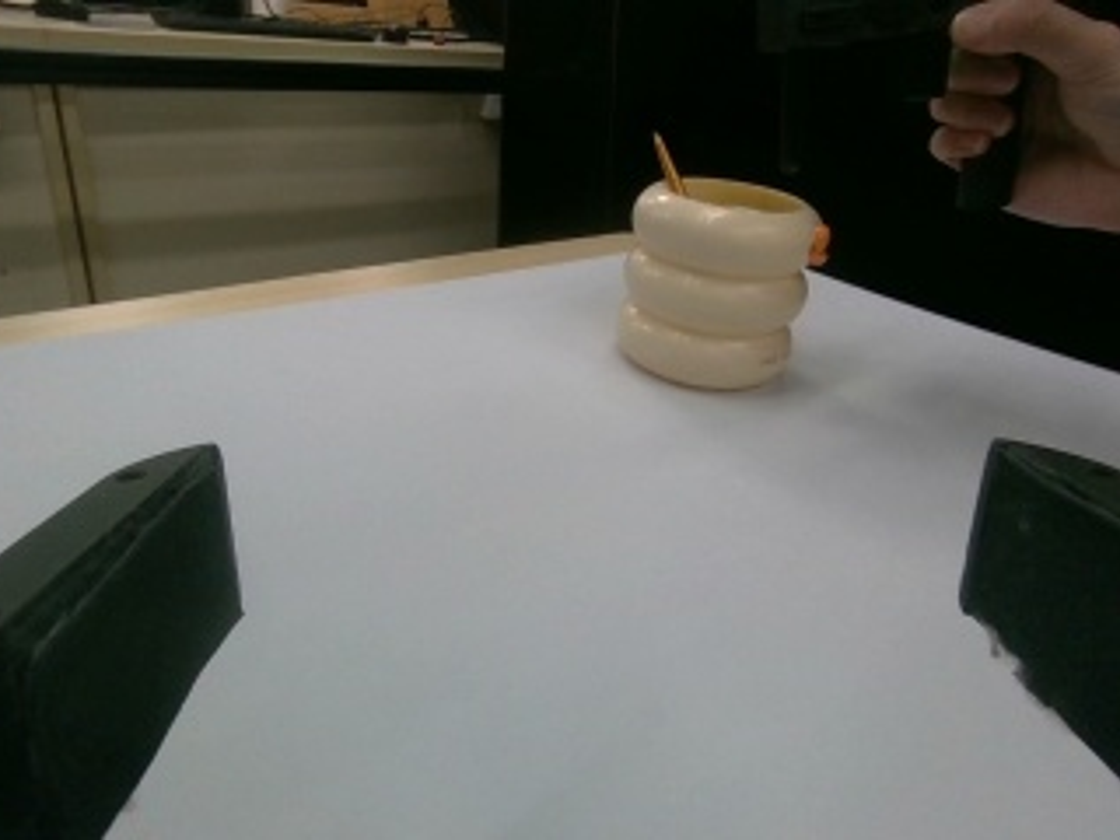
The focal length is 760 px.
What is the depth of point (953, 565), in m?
0.303
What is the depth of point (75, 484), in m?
0.292
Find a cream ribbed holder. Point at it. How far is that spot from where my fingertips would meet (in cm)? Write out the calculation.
Where the fingertips would meet: at (587, 471), depth ~ 11.4 cm
Cream ribbed holder: at (715, 267), depth ~ 38.7 cm
Ahead = object depth - fingertip depth = 38.7 - 11.4 = 27.3 cm
Right of the fingertips ~ 8.9 cm
Down from the fingertips ~ -8.6 cm
Distance = sqrt(ahead**2 + right**2 + down**2) = sqrt(27.3**2 + 8.9**2 + (-8.6)**2) = 30.0 cm
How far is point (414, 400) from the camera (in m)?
0.381
